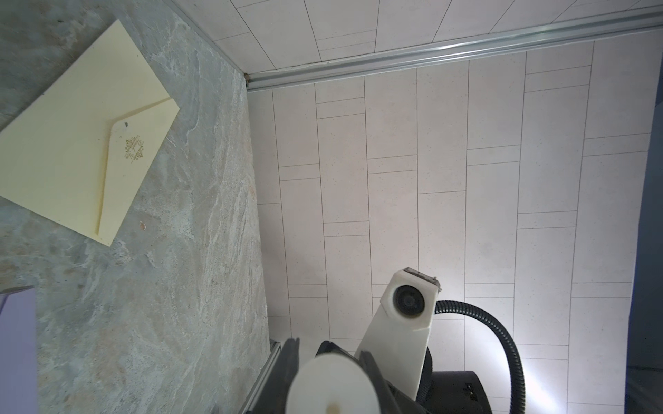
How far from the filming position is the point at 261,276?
643mm

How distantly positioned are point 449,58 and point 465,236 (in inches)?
16.36

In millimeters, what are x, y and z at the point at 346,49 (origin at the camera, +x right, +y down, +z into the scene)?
(64, -380, 552)

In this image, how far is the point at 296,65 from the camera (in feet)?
1.988

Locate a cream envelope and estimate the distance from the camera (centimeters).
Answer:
(65,136), 21.9 centimeters

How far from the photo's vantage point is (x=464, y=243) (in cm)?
61.1

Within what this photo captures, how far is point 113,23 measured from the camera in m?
0.267

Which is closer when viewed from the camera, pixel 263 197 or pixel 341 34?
pixel 341 34

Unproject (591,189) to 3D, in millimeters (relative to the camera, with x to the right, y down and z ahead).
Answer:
(646, -68, 550)

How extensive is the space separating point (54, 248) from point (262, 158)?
51.7cm

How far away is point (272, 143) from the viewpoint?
0.675 m

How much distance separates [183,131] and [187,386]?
0.374 meters

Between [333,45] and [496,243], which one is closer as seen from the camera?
[333,45]

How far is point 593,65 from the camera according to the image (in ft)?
1.710

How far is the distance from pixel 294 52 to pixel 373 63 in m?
0.200

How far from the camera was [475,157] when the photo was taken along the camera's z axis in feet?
1.916

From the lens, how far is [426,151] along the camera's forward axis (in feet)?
1.979

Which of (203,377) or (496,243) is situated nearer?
(203,377)
